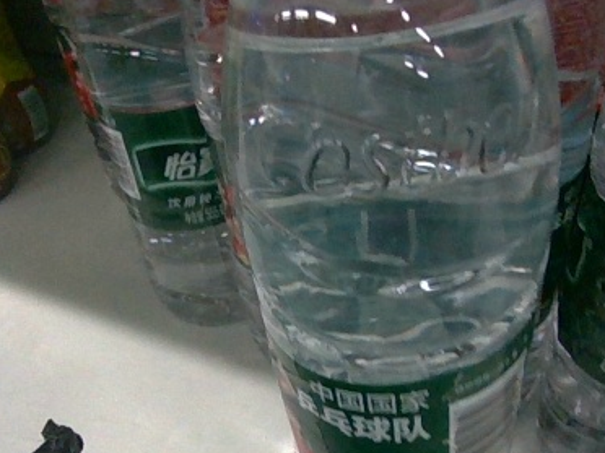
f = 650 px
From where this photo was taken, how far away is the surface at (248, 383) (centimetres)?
27.5 centimetres, roughly.
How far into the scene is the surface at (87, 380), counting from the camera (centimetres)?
28.6 centimetres.
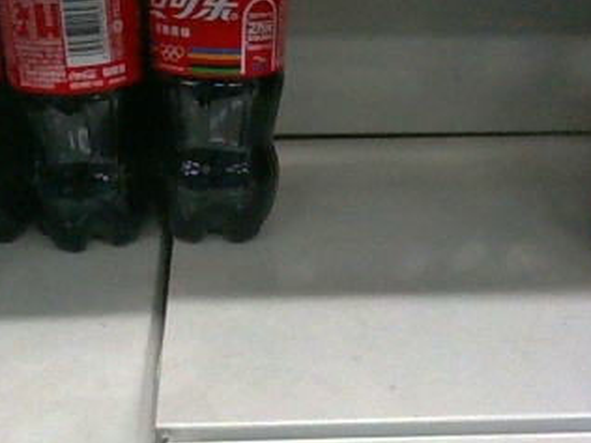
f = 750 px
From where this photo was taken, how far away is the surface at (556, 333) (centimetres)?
37.5 centimetres, roughly.
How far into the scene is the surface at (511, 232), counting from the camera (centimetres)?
48.0 centimetres.
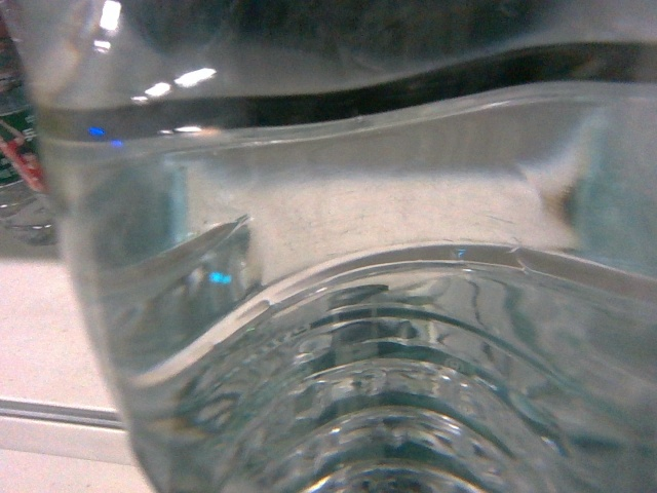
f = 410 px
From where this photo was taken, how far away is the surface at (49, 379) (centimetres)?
22.6 centimetres, roughly.
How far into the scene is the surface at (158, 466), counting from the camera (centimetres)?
19.1 centimetres.
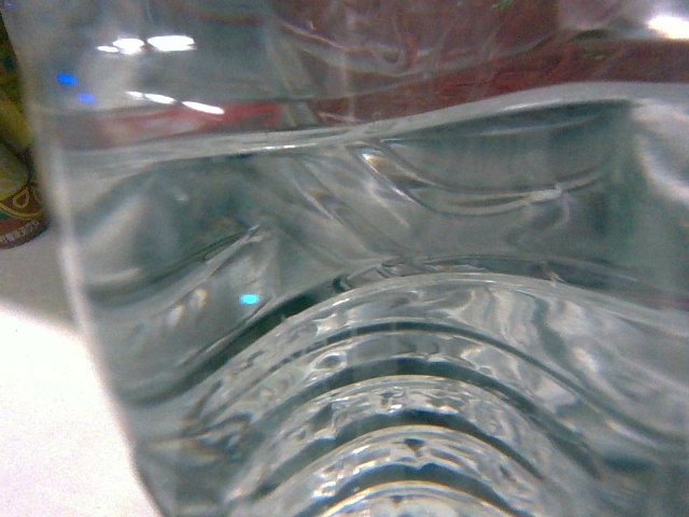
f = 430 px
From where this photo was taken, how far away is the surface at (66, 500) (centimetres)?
17.5 centimetres, roughly.
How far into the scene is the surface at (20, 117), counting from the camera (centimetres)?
29.3 centimetres.
